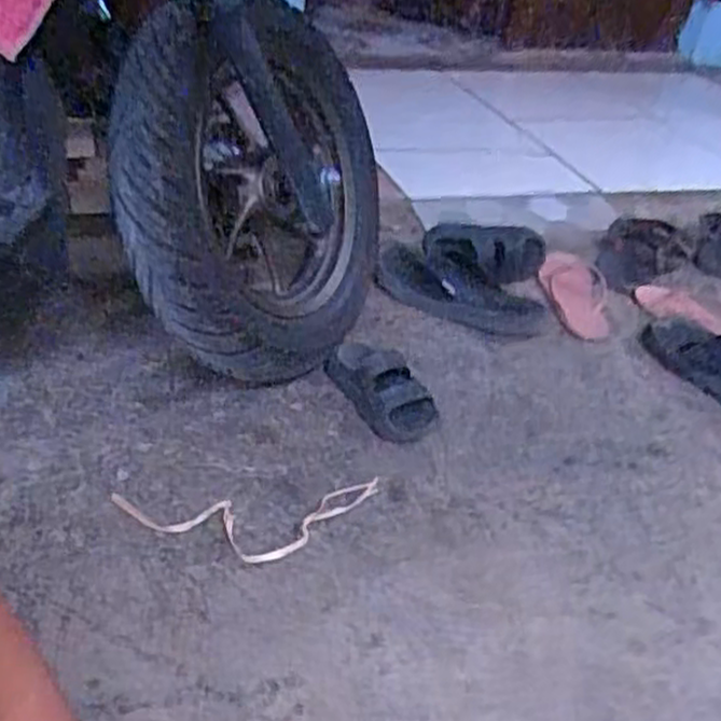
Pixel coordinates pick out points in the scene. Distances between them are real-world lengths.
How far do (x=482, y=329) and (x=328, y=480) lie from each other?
1.454 feet

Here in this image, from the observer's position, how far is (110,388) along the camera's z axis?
3.426ft

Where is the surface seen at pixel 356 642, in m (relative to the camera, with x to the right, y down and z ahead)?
(-0.005, 0.270, 0.777)

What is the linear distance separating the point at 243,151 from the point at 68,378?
37.9 cm

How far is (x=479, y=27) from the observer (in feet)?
8.306

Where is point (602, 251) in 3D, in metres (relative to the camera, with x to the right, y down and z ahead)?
(0.421, -0.188, 1.532)

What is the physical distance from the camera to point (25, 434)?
0.956m

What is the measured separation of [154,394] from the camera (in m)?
1.047

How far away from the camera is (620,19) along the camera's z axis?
2470 millimetres

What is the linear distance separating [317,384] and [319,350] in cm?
4.7

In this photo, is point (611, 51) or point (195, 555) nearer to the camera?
point (195, 555)

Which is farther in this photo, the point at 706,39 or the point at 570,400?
the point at 706,39

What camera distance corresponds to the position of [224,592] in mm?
801

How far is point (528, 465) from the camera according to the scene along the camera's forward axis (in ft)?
3.449

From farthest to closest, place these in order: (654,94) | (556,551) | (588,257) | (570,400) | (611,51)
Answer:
(611,51) → (654,94) → (588,257) → (570,400) → (556,551)

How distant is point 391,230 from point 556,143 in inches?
20.55

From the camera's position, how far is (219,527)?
863 millimetres

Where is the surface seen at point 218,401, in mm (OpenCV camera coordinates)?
(-185, 54, 1053)

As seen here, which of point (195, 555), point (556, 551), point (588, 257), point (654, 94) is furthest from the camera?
point (654, 94)

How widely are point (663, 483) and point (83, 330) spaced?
78.7cm

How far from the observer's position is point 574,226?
1574 millimetres

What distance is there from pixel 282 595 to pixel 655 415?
626mm

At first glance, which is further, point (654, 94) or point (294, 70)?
point (654, 94)
